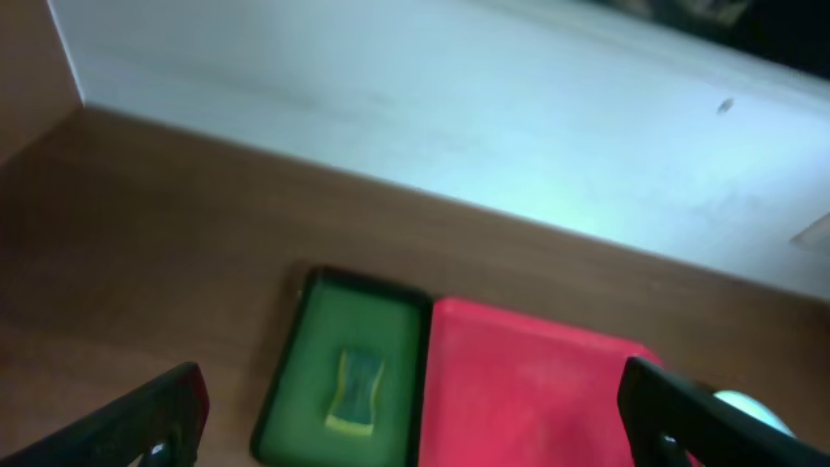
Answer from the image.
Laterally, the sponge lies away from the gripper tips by 0.08 meters left.
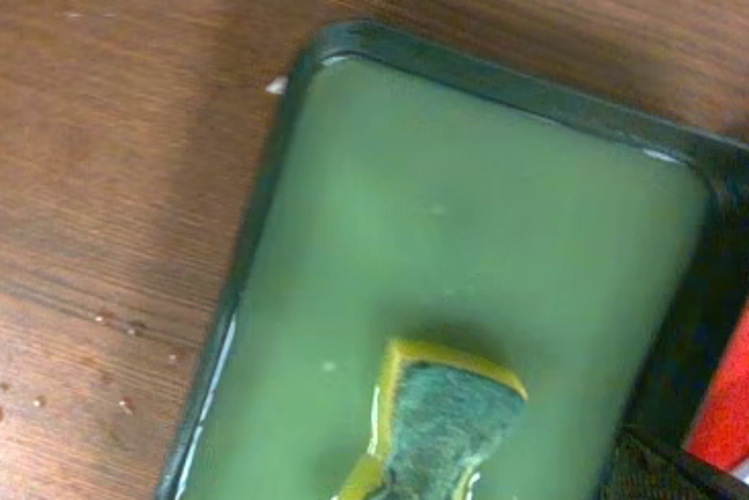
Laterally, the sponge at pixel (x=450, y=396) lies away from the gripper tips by 0.07 meters right.
